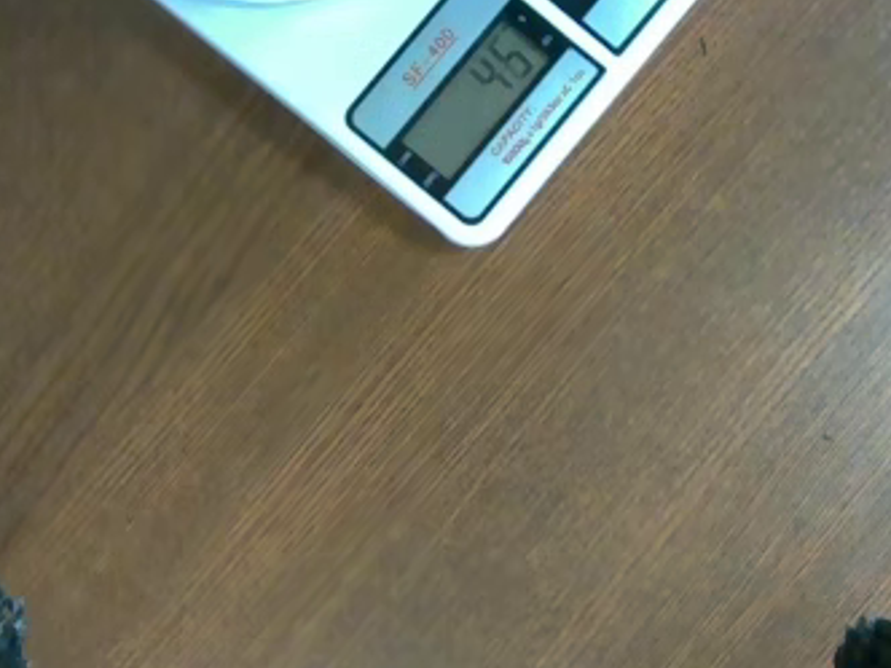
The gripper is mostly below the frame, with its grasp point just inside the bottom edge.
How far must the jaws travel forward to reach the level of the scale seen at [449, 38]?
About 9.0 in.
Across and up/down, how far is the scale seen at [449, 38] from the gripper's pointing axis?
Right 0.1 in; up 1.5 in.
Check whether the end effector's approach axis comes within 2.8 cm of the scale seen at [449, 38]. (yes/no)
No.
